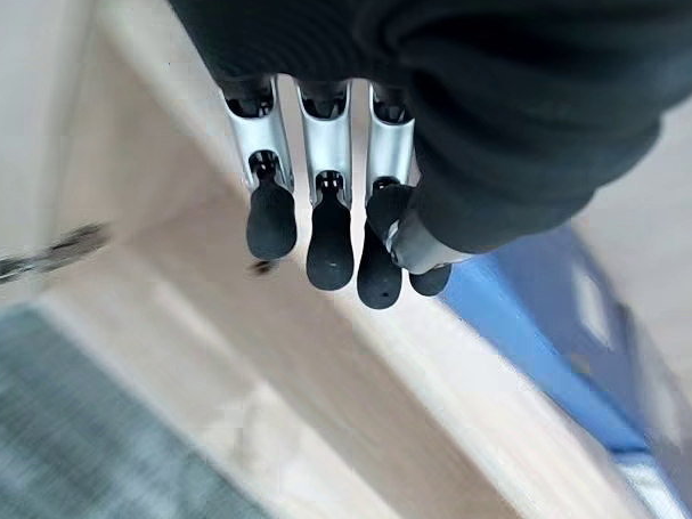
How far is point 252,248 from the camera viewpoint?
0.400 feet

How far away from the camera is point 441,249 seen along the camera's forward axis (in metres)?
0.084

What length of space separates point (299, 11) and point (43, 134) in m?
0.225

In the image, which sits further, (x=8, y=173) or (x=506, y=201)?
(x=8, y=173)

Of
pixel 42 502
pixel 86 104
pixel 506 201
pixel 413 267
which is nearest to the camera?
pixel 506 201

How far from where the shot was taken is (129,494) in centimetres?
43.4

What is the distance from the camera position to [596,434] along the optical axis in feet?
1.022

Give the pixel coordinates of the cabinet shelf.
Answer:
[364,379]

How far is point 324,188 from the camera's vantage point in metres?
0.130

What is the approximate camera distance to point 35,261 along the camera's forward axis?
33.1 cm

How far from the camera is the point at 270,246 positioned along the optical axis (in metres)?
0.115

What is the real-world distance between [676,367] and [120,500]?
2.466 ft

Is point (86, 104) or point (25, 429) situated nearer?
point (86, 104)

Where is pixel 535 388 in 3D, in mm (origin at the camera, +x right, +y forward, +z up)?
(159, 288, -108)

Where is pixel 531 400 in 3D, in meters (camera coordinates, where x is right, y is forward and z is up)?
(0.149, 0.274, -0.113)

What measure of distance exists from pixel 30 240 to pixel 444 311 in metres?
0.328

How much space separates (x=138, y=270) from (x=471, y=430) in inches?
16.96

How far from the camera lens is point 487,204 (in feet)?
0.210
